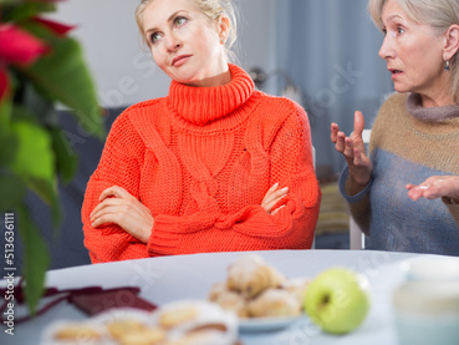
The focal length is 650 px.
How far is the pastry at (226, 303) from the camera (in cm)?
70.1
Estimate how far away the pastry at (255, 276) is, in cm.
72.1
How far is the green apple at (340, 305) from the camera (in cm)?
67.8
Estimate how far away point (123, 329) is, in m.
0.594
